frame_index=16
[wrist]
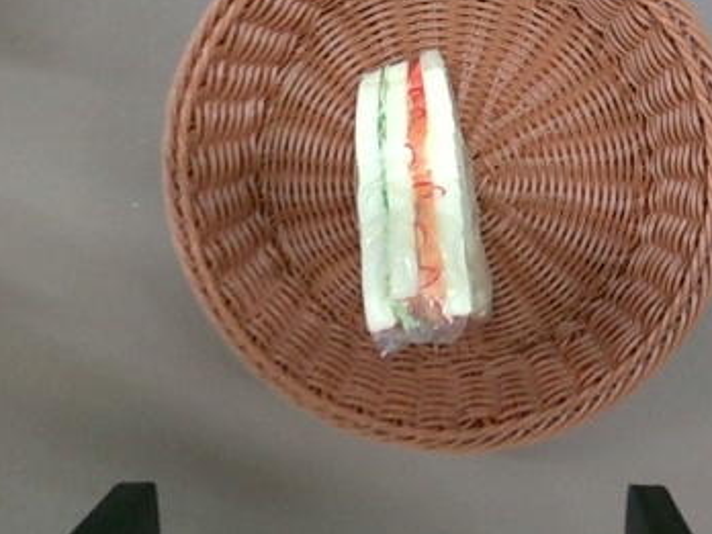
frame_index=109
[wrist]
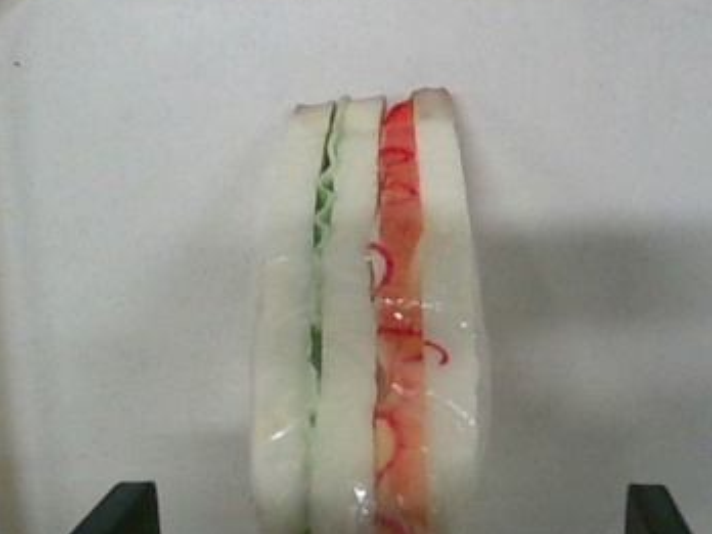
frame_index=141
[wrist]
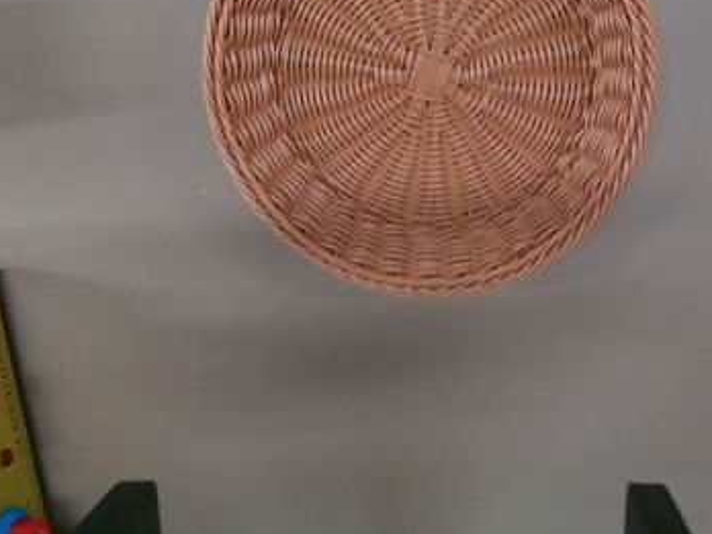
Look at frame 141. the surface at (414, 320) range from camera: 61.6 cm
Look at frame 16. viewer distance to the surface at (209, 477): 53.2 cm
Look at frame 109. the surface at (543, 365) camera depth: 24.6 cm
